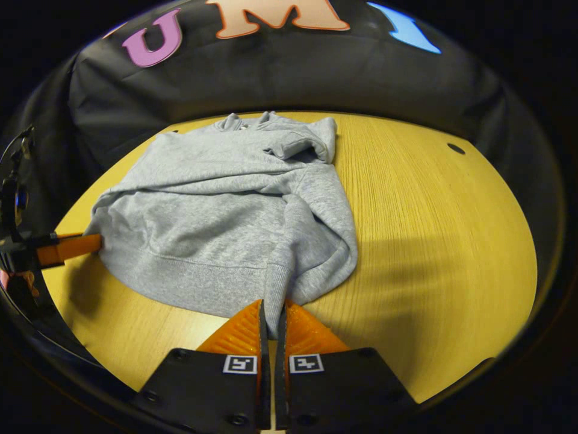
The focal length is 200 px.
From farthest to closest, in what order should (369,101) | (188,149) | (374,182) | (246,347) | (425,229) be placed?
(369,101)
(188,149)
(374,182)
(425,229)
(246,347)

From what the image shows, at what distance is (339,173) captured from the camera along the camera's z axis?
0.834 ft

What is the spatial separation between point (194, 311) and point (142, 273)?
0.082 m

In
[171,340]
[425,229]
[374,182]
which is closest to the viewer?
[171,340]

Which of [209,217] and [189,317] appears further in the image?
[209,217]

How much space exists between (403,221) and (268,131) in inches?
10.86

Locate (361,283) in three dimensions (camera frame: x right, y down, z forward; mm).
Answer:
(63, 63, 149)

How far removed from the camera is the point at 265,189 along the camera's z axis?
210mm

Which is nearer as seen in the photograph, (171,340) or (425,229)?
(171,340)

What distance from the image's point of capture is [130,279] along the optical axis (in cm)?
15.1

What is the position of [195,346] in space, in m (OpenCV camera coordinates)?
(-0.075, 0.121, 0.111)

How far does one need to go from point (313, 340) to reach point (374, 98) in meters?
0.574

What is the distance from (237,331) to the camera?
8.9 cm

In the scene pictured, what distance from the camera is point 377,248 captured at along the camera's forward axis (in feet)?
0.558

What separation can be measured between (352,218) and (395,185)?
4.20 inches

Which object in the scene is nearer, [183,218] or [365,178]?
[183,218]

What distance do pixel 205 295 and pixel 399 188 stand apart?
26.6 cm

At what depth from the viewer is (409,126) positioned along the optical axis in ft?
1.274

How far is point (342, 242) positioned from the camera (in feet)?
0.541

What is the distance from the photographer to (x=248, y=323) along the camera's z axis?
0.098m

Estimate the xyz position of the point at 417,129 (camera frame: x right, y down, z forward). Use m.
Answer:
(0.345, -0.260, 0.376)

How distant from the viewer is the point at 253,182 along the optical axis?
212mm

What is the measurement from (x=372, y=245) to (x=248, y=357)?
154 mm
